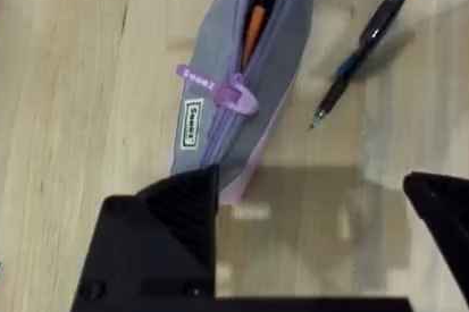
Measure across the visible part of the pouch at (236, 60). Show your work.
Physical span ≈ 8.4 cm
Endpoints: (197, 44), (291, 84)
Span in pixels = √((291 − 197)² + (84 − 44)²) = 102 px
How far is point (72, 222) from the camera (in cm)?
37.6
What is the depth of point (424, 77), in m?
0.360
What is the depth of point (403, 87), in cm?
36.1
